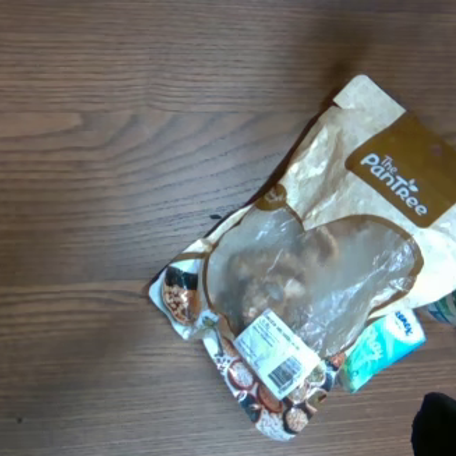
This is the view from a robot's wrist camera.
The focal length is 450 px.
I'm curious how wide the white label sticker is. Give it in centimetres. Reply in plain English. Answer: About 5cm across.
So how far is the teal-green wrapper at pixel 393,336 from the white label sticker at pixel 282,360? Give it in centimetres. Reply in plain English. Answer: It comes to 10cm.
